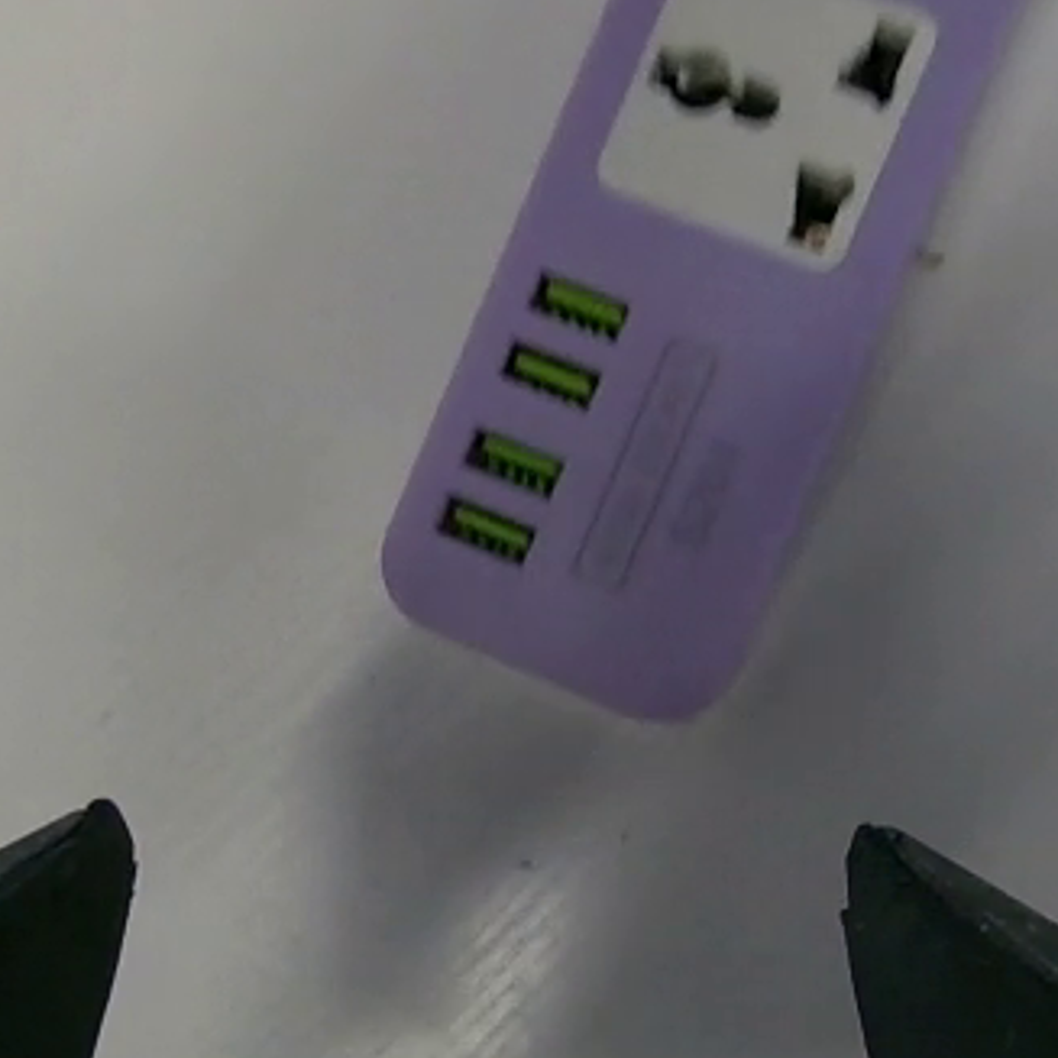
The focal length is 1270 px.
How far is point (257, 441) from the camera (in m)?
0.20
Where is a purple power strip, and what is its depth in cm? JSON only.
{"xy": [774, 101], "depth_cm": 15.6}
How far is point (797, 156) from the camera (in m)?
0.16
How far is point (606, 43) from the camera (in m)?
0.16
